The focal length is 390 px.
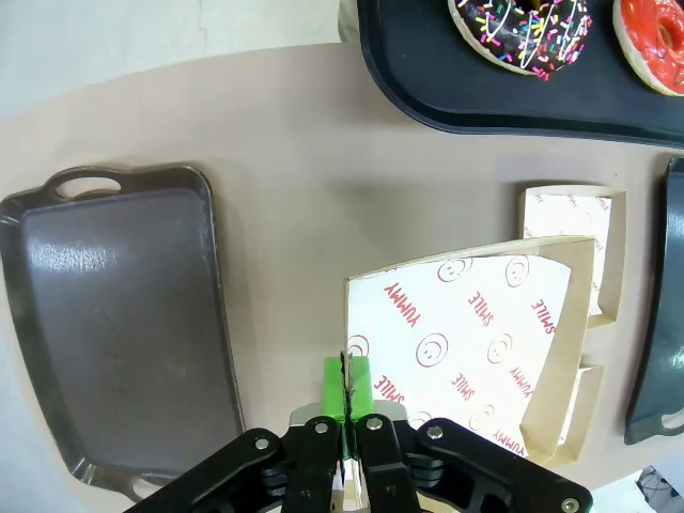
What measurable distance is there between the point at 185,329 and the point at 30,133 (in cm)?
29.6

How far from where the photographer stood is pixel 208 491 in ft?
0.262

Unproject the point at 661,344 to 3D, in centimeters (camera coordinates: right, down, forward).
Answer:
(42.4, 11.0, 37.8)

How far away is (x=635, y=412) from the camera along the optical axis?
396 mm

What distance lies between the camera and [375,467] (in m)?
0.086

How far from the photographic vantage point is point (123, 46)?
31.0cm

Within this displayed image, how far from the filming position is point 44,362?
1.211 ft

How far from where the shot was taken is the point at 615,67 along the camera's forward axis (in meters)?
0.314

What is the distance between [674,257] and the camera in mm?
355

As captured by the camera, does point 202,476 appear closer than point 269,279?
Yes

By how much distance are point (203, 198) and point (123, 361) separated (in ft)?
0.674

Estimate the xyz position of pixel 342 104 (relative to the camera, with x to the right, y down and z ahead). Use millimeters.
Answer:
(1, -141, 327)

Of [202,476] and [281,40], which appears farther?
[281,40]

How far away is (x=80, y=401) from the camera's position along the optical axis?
1.254 feet

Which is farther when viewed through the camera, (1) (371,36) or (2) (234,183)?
(2) (234,183)

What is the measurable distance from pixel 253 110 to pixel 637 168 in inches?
16.46

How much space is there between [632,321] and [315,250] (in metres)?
0.389

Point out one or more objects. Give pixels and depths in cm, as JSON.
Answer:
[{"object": "purple donut", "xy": [521, 30], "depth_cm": 25.5}]
